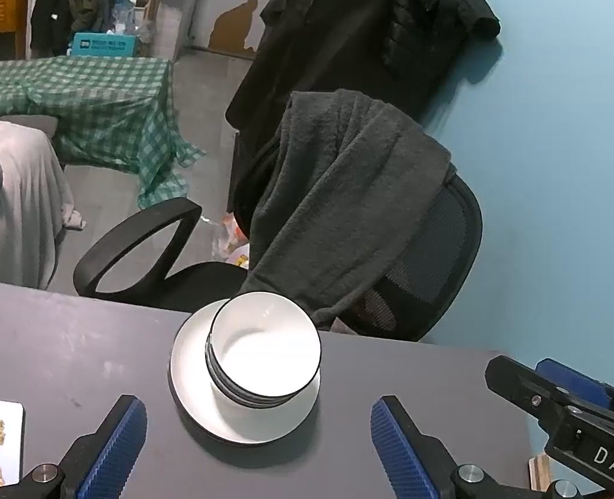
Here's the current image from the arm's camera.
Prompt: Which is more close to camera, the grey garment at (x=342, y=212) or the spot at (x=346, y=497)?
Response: the spot at (x=346, y=497)

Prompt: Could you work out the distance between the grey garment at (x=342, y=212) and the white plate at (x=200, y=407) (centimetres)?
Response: approximately 37.1cm

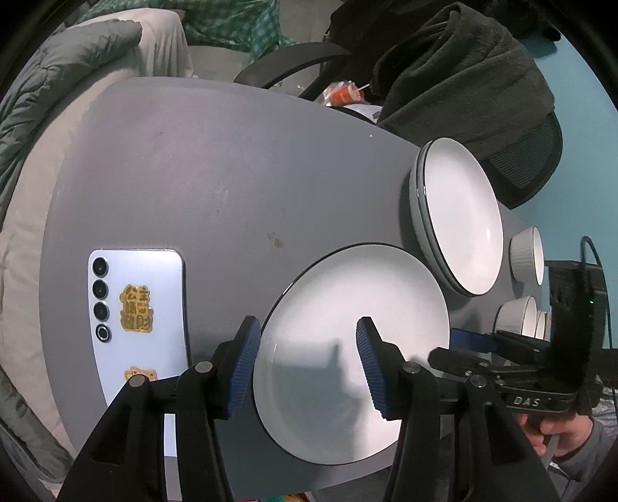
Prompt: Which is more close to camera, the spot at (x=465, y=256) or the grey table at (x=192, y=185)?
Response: the grey table at (x=192, y=185)

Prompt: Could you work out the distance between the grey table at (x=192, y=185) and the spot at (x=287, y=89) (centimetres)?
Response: approximately 102.1cm

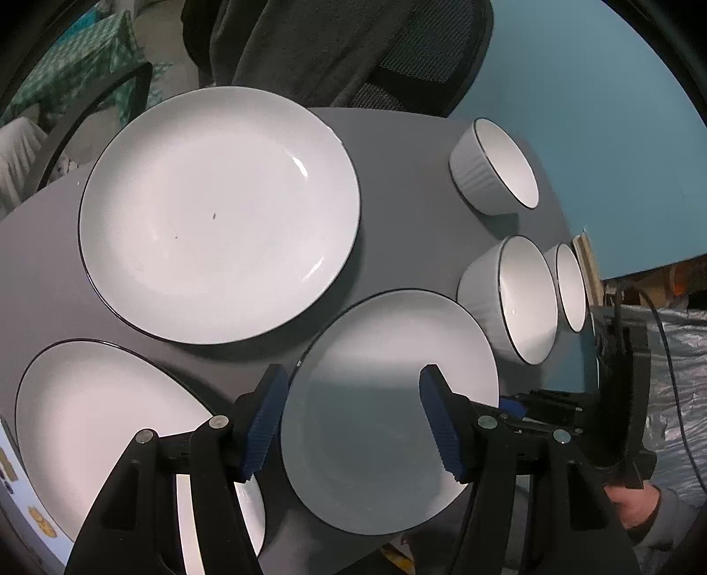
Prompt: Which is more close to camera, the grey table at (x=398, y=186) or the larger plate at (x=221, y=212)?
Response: the larger plate

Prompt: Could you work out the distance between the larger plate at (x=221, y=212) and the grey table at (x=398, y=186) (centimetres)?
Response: approximately 16.1cm

